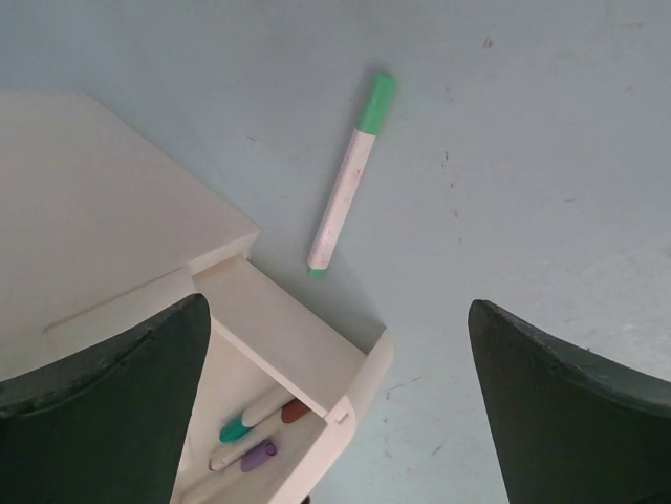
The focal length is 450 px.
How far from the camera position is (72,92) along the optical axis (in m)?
0.320

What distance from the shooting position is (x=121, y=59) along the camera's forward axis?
29.7 cm

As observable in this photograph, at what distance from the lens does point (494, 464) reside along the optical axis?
281 mm

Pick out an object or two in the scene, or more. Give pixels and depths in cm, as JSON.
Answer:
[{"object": "green-capped marker", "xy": [348, 180], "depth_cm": 25.4}, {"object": "counter", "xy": [608, 158], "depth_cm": 21.2}, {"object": "open drawer", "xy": [283, 336], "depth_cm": 24.9}]

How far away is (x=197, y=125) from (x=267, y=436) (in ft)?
0.710

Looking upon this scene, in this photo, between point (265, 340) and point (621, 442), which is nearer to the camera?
point (621, 442)

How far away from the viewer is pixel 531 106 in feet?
0.714

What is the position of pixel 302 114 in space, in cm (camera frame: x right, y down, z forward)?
(-1.9, -7.9, 26.2)

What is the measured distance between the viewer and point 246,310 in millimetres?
251

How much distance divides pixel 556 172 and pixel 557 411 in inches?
6.52

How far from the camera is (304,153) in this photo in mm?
269

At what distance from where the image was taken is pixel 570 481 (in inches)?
3.27

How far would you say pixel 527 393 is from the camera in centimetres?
10.1

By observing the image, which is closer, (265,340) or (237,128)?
(265,340)

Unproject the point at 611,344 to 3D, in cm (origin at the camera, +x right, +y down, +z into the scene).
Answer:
(14.7, 4.9, 23.5)

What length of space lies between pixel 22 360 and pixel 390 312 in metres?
0.188

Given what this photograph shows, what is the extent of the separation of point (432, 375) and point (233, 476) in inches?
7.18

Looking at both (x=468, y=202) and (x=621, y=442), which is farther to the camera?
(x=468, y=202)
